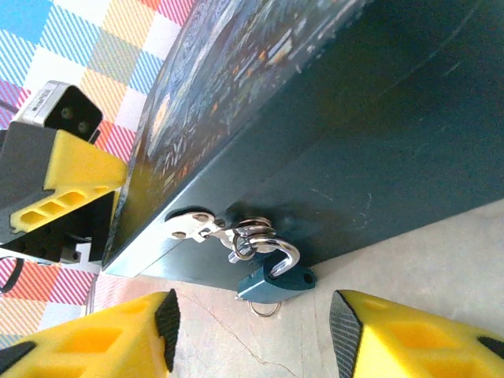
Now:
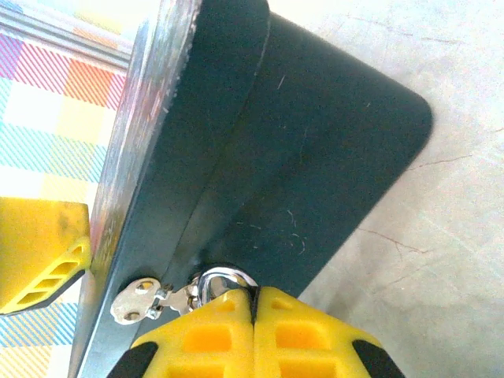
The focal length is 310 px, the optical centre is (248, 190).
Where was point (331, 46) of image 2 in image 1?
out of view
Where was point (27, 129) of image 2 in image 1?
[76, 16]
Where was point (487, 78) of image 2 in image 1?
out of view
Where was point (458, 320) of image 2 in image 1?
out of view
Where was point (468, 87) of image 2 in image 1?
out of view
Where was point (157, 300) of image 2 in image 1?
moved
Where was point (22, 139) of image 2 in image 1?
[69, 26]
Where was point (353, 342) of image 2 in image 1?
on the gripper
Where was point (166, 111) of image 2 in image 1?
moved
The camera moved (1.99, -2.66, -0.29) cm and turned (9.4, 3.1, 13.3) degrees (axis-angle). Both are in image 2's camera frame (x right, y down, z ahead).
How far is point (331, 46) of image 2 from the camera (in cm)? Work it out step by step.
In image 1: out of view, so can't triangulate
Depth ≈ 7.0 cm
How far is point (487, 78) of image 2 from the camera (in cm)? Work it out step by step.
In image 1: out of view, so can't triangulate
Depth ≈ 8.1 cm
